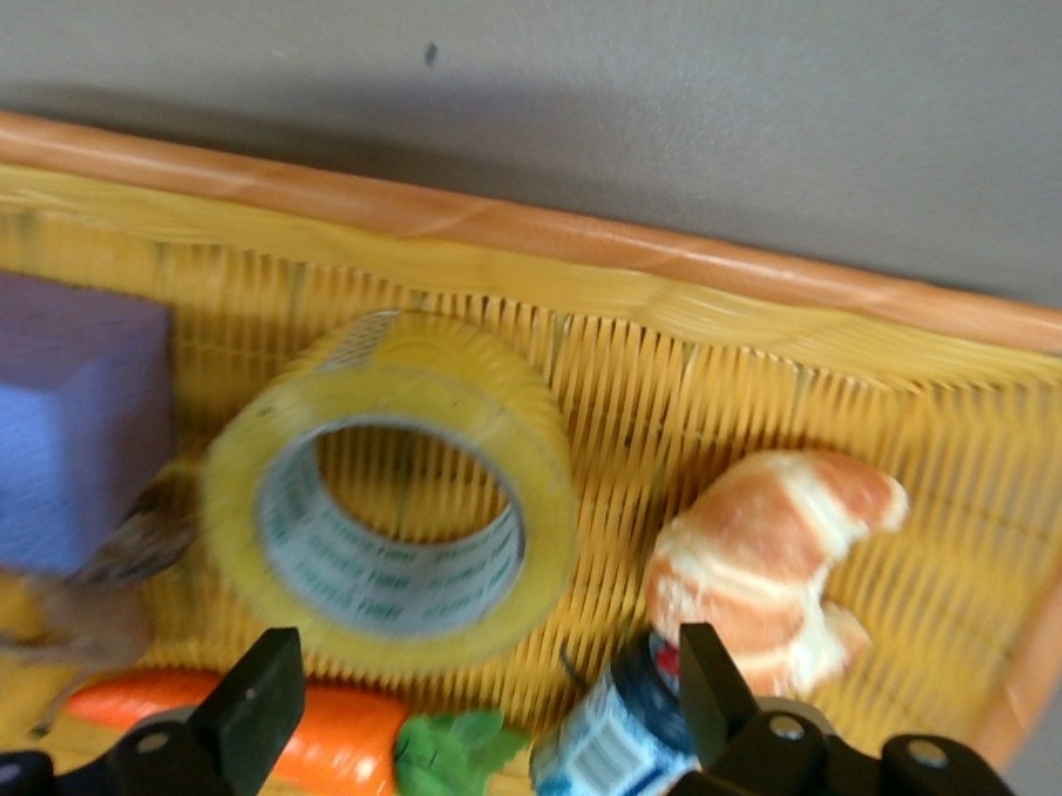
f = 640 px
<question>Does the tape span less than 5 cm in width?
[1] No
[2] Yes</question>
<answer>[1]</answer>
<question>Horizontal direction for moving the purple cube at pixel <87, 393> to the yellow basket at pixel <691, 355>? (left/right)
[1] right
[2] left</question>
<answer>[1]</answer>
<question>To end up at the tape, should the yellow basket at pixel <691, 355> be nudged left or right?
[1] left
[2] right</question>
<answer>[1]</answer>
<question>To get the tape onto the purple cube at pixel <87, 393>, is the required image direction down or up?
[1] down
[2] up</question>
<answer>[2]</answer>
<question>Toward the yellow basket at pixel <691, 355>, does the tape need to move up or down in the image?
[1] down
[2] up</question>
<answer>[2]</answer>
